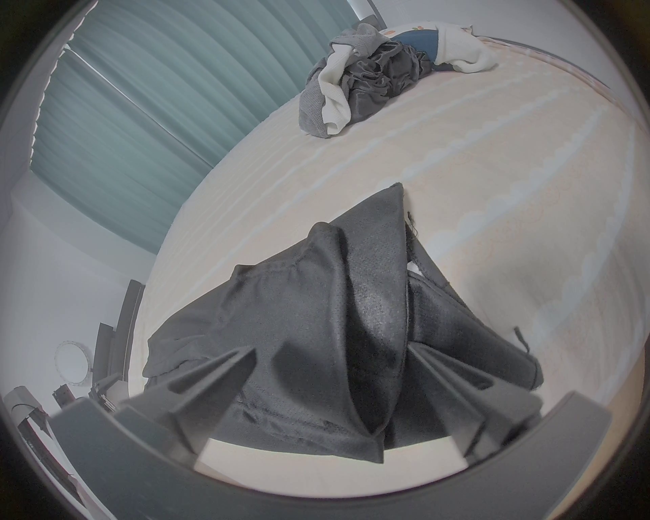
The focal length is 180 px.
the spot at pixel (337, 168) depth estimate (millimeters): 201
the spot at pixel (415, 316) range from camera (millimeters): 90
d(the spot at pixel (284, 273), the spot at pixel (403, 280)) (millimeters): 114
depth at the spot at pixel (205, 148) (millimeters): 1167
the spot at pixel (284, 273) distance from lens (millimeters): 172
